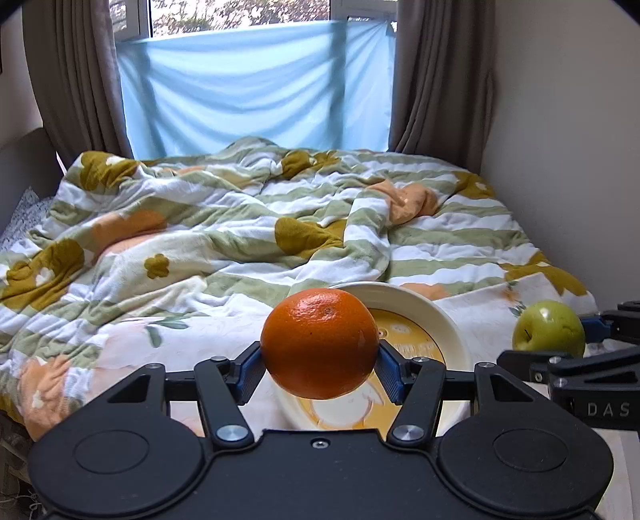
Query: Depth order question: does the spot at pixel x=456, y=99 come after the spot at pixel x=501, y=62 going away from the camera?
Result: Yep.
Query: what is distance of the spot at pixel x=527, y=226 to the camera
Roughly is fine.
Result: 91cm.
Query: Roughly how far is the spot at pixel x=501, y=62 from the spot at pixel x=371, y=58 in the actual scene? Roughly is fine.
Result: 58cm.
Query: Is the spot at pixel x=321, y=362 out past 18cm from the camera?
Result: Nope.
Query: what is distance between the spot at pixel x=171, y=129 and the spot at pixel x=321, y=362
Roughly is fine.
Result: 149cm.
